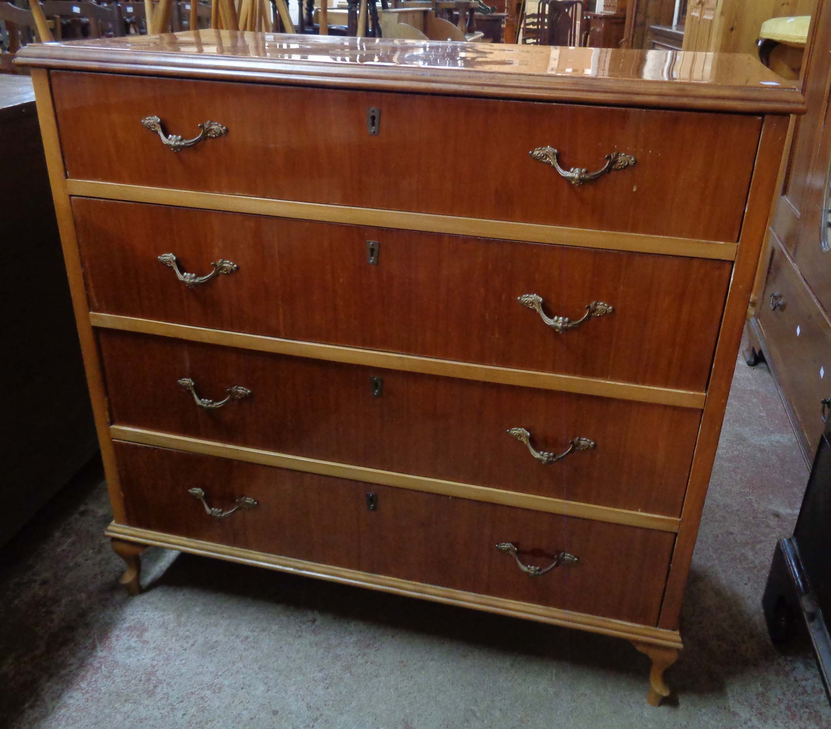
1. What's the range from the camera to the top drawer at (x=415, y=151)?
135.3 cm
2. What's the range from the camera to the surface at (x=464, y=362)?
145.7 cm
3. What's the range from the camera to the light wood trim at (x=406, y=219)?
138.8 cm
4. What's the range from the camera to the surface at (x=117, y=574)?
181.9 cm
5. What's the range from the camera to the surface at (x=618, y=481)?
148.2 cm
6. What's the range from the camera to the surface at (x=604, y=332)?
139.5 cm
